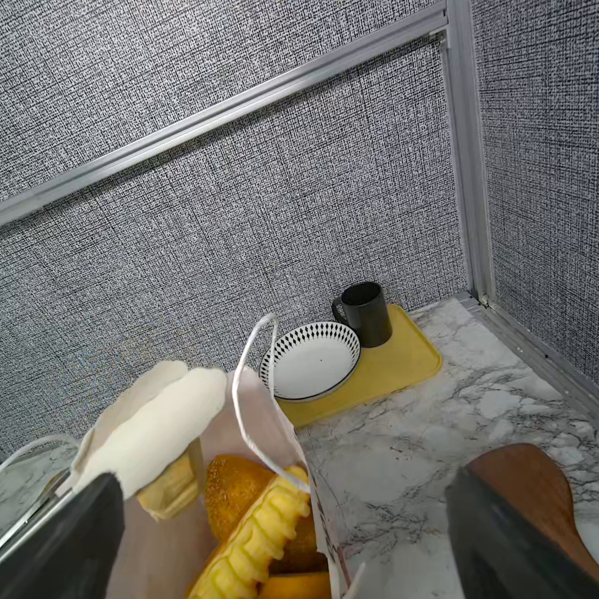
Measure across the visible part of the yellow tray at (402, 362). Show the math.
True size ~ 26.6 cm
Opposite edges: (317, 420), (421, 332)
Apparent size = sqrt((421 - 317)**2 + (420 - 332)**2) = 136 px
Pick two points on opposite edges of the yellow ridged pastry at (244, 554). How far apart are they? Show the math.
True size ~ 4.0 cm
Opposite edges: (224, 541), (268, 569)
Apparent size = sqrt((268 - 224)**2 + (569 - 541)**2) = 52 px
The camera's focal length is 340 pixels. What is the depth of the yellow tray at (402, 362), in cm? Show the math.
Distance from the camera = focal length * true size / apparent size = 340 * 26.6 / 136 = 66.5 cm
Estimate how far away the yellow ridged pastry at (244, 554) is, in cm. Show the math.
Distance from the camera = focal length * true size / apparent size = 340 * 4.0 / 52 = 26.2 cm
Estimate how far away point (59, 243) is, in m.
0.666
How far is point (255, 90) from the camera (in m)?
0.561
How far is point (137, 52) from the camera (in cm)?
54.1
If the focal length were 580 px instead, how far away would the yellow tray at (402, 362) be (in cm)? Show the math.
Distance from the camera = focal length * true size / apparent size = 580 * 26.6 / 136 = 113.4 cm
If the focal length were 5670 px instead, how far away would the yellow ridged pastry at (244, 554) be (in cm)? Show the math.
Distance from the camera = focal length * true size / apparent size = 5670 * 4.0 / 52 = 436.2 cm
